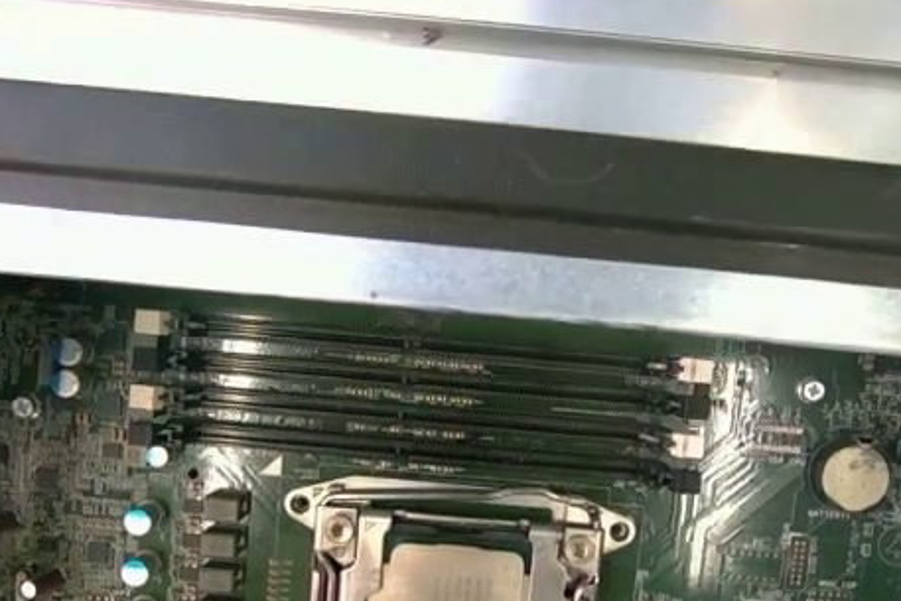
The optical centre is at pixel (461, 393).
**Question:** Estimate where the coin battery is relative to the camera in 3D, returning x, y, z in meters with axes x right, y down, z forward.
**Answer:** [0.115, 0.024, 0.229]

